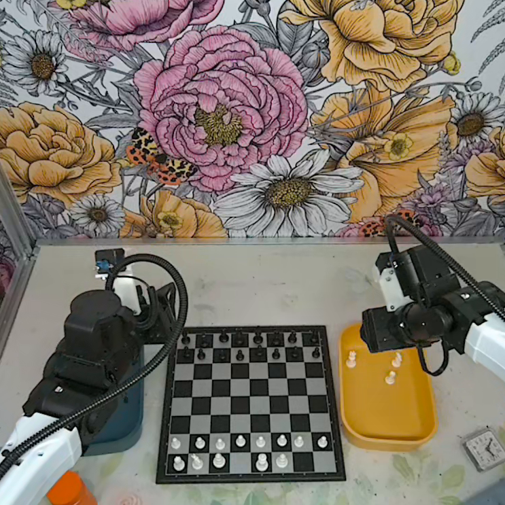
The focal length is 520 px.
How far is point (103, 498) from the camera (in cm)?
85.9
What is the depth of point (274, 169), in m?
1.124
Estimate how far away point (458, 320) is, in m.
0.590
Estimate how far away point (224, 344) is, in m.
1.031
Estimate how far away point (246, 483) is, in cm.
86.8
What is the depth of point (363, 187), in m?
1.161
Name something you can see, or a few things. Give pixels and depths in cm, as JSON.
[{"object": "black and white chessboard", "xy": [264, 408], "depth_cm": 93.6}]
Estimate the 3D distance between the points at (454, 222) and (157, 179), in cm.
71.3
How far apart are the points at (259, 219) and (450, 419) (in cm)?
60.6
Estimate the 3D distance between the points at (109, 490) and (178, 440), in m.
0.139
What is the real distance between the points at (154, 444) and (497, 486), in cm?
59.0
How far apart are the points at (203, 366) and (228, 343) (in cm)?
7.6
